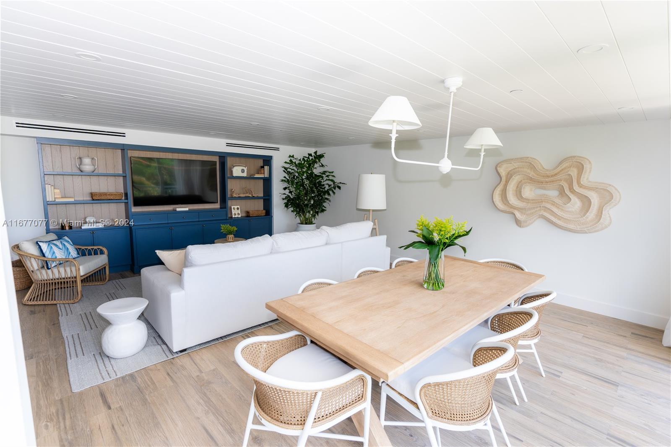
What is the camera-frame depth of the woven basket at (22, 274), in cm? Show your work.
Edges: (18, 259), (24, 289)
Physical size parallel to the image plane ≈ 39.2 cm
Size in the image = √((24 - 18)² + (289 - 259)²) = 31 px
Focal length ≈ 320 px
Distance from the camera = focal length · physical size / size in the image = 320 · 39.2 / 31 = 404.6 cm
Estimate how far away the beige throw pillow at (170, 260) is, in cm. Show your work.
Edges: (155, 251), (185, 251)
Physical size parallel to the image plane ≈ 29.5 cm
Size in the image = 185 - 155 = 30 px
Distance from the camera = focal length · physical size / size in the image = 320 · 29.5 / 30 = 314.7 cm
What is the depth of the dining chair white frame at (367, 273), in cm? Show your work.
Edges: (354, 278), (384, 269)
Physical size parallel to the image plane ≈ 27.9 cm
Size in the image = √((384 - 354)² + (278 - 269)²) = 31 px
Distance from the camera = focal length · physical size / size in the image = 320 · 27.9 / 31 = 288.0 cm
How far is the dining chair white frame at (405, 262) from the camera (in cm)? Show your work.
Edges: (390, 267), (417, 260)
Physical size parallel to the image plane ≈ 29.2 cm
Size in the image = √((417 - 390)² + (267 - 260)²) = 28 px
Distance from the camera = focal length · physical size / size in the image = 320 · 29.2 / 28 = 333.7 cm
